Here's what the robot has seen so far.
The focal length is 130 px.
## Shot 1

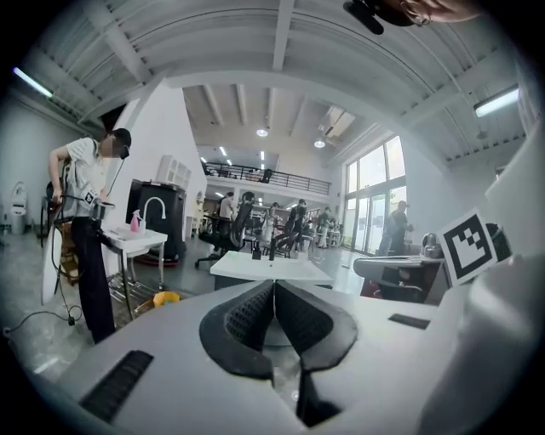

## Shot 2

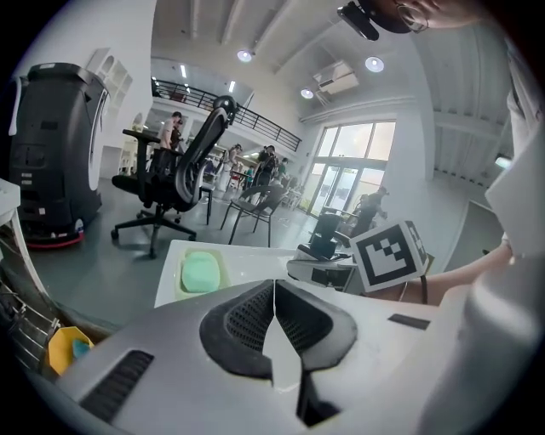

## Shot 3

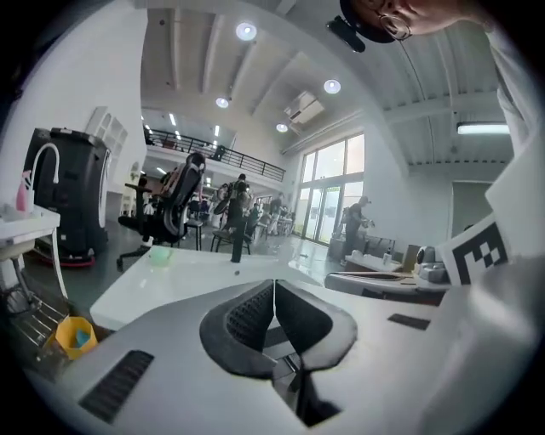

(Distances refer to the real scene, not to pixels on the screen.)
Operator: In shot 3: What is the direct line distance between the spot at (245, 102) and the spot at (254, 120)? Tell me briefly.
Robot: 1.0 metres
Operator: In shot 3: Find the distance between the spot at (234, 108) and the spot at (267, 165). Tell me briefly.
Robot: About 3.2 metres, straight-line.
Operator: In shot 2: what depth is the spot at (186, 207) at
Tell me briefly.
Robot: 0.8 metres.
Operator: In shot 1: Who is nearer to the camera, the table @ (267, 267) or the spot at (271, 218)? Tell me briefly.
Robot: It looks like the table @ (267, 267) is nearer.
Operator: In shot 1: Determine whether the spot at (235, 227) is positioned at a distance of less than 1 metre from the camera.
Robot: no
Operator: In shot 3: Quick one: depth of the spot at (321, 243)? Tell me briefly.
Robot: 4.6 metres from the camera.
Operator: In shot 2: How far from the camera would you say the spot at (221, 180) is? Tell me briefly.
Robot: 3.7 metres from the camera.
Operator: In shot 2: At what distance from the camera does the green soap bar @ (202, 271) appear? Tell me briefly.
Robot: The green soap bar @ (202, 271) sits about 0.2 metres away.
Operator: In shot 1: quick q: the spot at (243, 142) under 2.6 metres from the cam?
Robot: no
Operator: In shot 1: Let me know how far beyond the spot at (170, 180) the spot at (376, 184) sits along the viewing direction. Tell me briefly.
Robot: Depth difference is 1.6 metres.
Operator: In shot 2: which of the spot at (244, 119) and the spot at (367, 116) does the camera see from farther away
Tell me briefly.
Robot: The farther one is the spot at (244, 119).
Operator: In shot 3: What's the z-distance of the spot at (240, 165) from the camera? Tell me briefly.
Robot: About 5.7 metres.
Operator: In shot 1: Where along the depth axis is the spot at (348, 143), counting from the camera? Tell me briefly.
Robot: 4.7 metres.
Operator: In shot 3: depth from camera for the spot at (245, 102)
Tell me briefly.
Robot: Approximately 4.7 metres.
